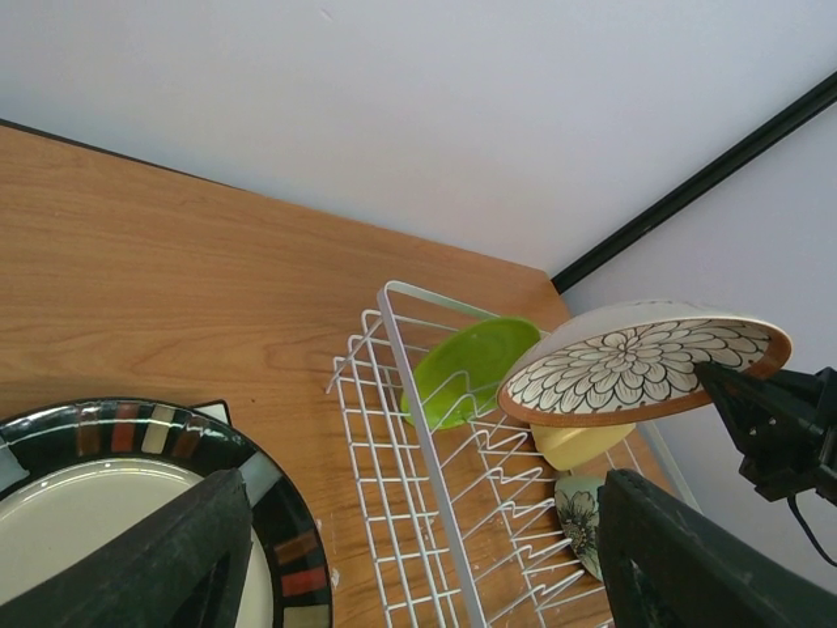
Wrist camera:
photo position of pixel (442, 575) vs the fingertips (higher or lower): lower
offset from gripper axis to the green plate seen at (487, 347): 2.4 inches to the right, 5.8 inches down
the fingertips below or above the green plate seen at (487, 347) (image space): below
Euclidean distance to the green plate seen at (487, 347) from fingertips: 14.5 inches
